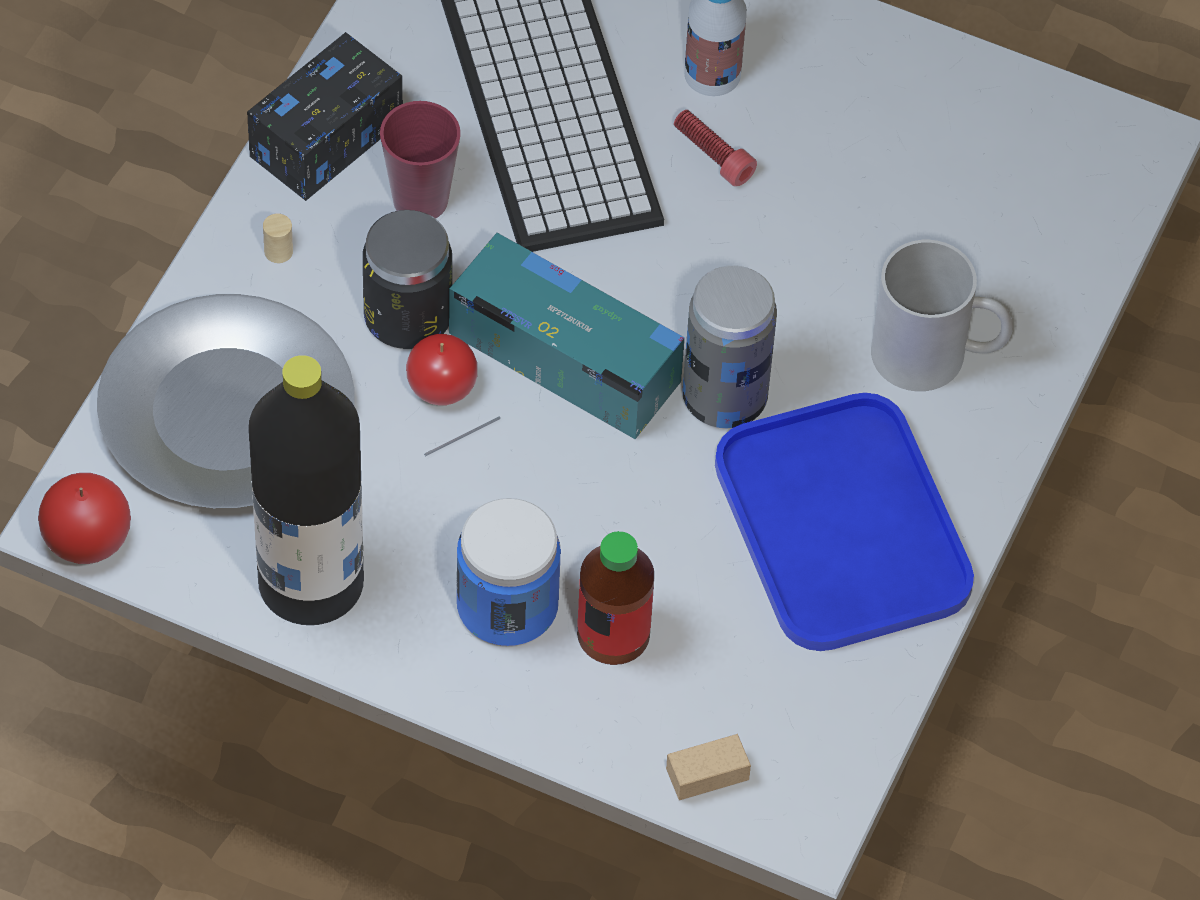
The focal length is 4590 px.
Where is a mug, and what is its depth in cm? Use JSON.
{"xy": [929, 316], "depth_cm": 384.5}
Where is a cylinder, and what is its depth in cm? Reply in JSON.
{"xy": [278, 238], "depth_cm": 395.9}
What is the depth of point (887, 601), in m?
3.819
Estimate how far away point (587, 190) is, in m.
4.022
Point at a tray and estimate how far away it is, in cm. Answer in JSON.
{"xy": [843, 521], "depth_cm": 386.0}
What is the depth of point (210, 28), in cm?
499.2
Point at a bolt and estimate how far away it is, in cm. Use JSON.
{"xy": [717, 149], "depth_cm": 404.5}
